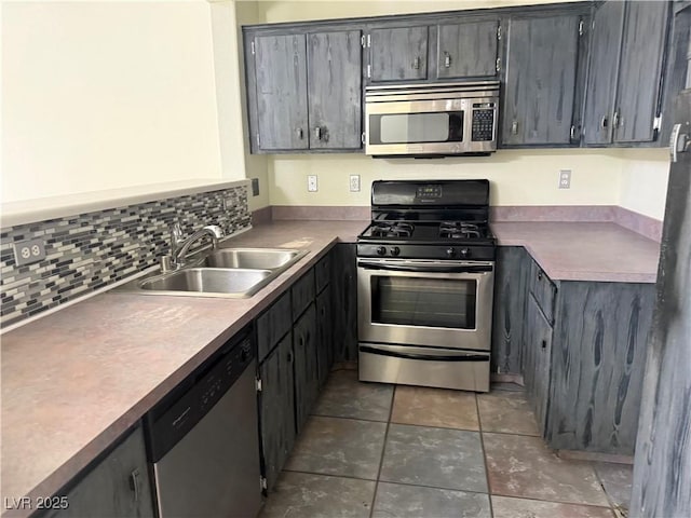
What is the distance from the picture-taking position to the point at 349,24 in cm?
289

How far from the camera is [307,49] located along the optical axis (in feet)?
9.73

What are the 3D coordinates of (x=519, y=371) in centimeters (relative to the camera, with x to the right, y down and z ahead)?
(103, 67, 286)

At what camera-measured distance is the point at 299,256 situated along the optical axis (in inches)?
92.3

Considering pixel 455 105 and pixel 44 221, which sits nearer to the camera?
pixel 44 221

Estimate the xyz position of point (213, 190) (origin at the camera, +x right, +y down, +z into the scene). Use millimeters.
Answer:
(-721, -374, 2629)

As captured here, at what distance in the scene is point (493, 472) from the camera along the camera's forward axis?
2162 mm

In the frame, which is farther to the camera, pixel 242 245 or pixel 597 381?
pixel 242 245

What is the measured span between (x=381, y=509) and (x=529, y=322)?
4.16 ft

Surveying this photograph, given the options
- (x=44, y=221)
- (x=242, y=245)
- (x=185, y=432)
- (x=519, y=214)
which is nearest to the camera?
(x=185, y=432)

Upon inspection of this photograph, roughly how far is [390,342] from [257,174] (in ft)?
4.82

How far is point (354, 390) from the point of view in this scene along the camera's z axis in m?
2.90

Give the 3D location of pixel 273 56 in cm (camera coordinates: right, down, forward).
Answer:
(-45, -127, 302)

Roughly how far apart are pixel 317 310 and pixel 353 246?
0.50m

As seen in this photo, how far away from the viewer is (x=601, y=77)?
252 cm

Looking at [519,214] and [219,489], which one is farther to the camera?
[519,214]

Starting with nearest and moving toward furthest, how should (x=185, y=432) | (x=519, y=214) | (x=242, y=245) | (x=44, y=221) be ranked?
(x=185, y=432) → (x=44, y=221) → (x=242, y=245) → (x=519, y=214)

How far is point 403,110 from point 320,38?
2.23 feet

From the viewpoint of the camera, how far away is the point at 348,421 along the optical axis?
2574 mm

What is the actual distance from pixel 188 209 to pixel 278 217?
117cm

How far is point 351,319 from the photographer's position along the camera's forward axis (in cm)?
300

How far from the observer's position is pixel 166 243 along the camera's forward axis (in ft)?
7.29

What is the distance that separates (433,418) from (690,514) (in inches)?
60.5
